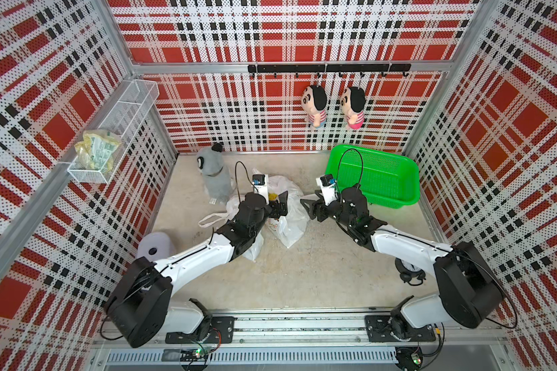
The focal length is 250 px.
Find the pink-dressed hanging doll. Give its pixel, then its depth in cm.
(353, 101), 94.0 cm
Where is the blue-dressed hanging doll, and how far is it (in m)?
(314, 97), 0.928 m
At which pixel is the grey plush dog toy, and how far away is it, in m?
(217, 181), 1.007 m
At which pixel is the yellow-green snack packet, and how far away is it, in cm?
(96, 149), 63.8 cm
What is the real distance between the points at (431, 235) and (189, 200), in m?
1.002
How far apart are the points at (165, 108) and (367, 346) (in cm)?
115.9
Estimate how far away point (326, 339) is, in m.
0.742
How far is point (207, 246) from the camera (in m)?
0.550
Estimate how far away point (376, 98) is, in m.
1.050
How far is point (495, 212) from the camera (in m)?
0.766
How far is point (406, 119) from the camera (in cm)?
113.1
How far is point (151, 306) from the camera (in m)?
0.413
